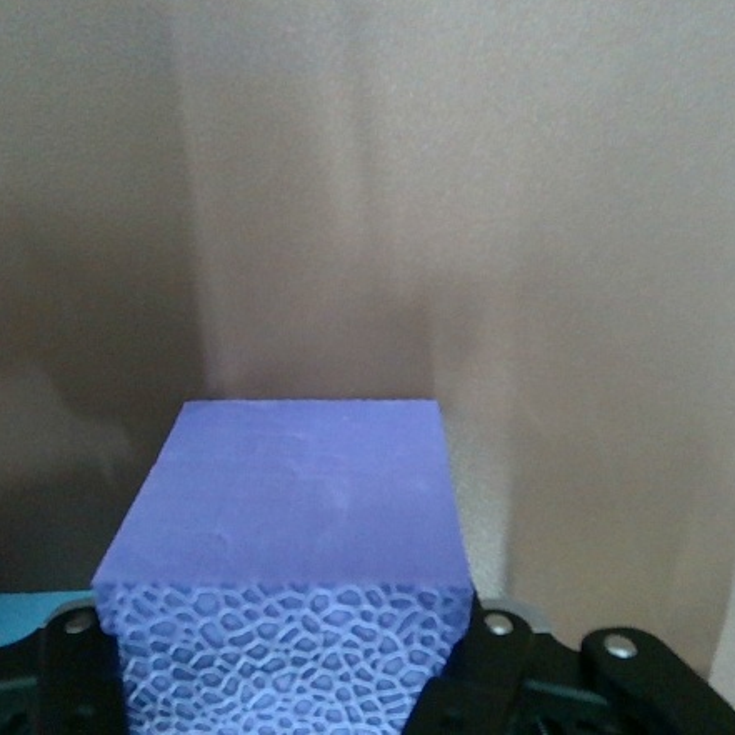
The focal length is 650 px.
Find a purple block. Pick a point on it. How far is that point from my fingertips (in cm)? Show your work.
Where the fingertips would meet: at (308, 586), depth ≈ 16.4 cm
Purple block: at (282, 584), depth ≈ 9.8 cm
Ahead = object depth − fingertip depth = 9.8 − 16.4 = -6.6 cm
Right of the fingertips ≈ 0.0 cm
Down from the fingertips ≈ -2.5 cm
Distance = √(ahead² + right² + down²) = √((-6.6)² + 0.0² + (-2.5)²) = 7.1 cm
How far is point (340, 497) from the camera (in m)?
0.12
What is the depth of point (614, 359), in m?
0.15
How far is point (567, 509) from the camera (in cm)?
16.6
